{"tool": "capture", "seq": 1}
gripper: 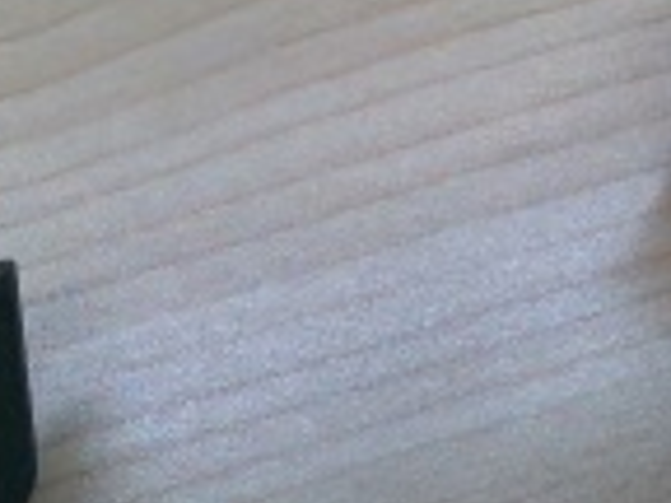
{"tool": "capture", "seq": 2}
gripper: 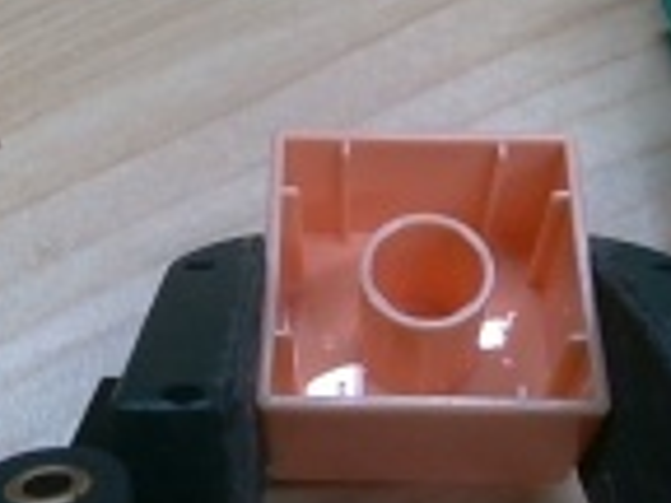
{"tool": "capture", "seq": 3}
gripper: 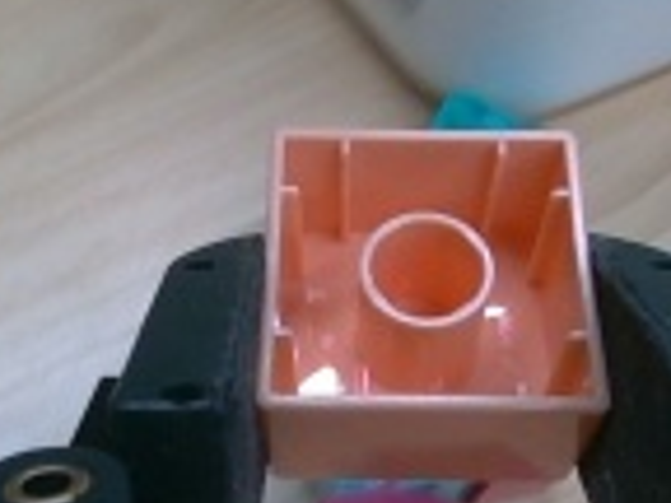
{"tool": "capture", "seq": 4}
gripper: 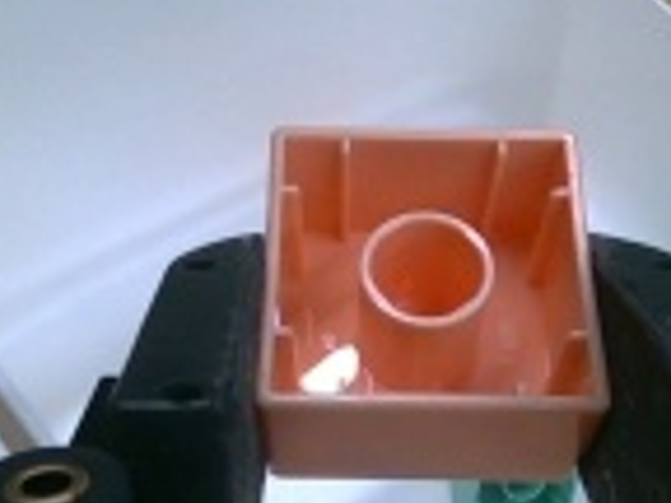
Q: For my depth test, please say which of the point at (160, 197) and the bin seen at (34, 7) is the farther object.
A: The more distant is the point at (160, 197).
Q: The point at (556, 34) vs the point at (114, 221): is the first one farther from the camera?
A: Yes.
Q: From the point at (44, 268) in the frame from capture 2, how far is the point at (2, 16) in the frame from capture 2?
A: roughly 4.3 cm
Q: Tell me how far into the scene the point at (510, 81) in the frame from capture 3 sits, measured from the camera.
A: 24.8 cm.
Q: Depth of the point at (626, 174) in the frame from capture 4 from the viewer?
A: That's 37.2 cm.
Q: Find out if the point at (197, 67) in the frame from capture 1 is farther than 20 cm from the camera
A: No.
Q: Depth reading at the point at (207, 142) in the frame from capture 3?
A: Roughly 25.8 cm.
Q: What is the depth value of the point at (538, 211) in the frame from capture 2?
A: 10.3 cm, roughly.
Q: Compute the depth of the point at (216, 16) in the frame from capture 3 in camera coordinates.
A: 28.1 cm, roughly.
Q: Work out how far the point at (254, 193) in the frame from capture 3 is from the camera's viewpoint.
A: Maybe 25.2 cm.
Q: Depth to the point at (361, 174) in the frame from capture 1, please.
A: The camera is 12.0 cm from the point at (361, 174) in the frame from capture 1.
